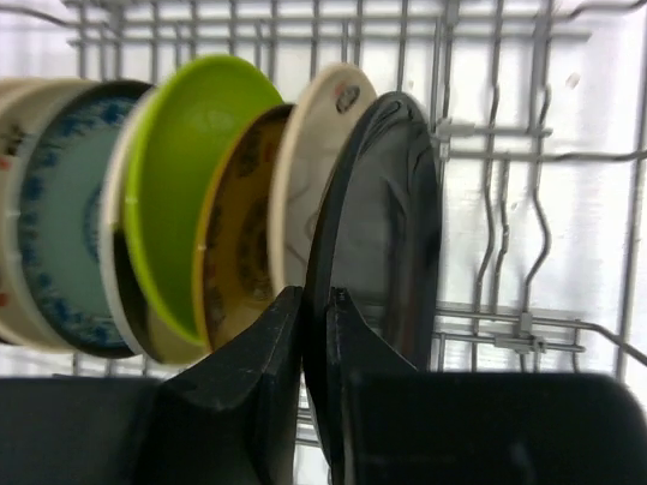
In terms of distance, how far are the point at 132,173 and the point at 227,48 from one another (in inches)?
6.65

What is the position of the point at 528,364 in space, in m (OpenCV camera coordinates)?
(0.130, 0.077, 0.293)

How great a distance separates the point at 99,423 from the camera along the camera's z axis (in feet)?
0.106

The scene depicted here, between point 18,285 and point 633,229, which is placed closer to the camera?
point 18,285

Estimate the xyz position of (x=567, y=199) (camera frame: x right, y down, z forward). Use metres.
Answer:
(0.150, -0.026, 0.283)

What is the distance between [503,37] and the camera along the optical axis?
11.06 inches

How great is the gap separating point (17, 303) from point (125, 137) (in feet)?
0.345

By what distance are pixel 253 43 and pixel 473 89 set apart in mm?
146

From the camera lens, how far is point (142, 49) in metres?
0.328

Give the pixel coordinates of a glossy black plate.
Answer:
(384, 227)

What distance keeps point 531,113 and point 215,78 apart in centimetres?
18.7

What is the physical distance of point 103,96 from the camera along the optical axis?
235mm

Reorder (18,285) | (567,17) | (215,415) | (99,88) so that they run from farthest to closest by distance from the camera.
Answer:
(567,17) → (99,88) → (18,285) → (215,415)

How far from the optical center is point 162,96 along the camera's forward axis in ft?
0.634

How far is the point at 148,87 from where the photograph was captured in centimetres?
25.2

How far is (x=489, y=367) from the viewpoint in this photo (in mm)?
298

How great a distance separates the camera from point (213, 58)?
0.722 feet

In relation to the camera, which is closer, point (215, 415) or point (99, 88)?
point (215, 415)
